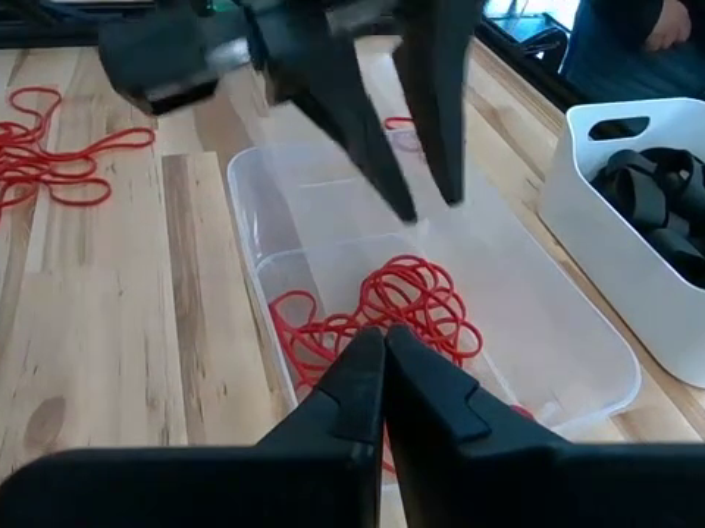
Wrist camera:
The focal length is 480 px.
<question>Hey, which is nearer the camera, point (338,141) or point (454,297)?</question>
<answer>Point (338,141) is closest.</answer>
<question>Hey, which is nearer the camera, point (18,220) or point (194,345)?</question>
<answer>Point (194,345) is closest.</answer>
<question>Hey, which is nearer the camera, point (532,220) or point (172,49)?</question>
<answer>Point (172,49) is closest.</answer>
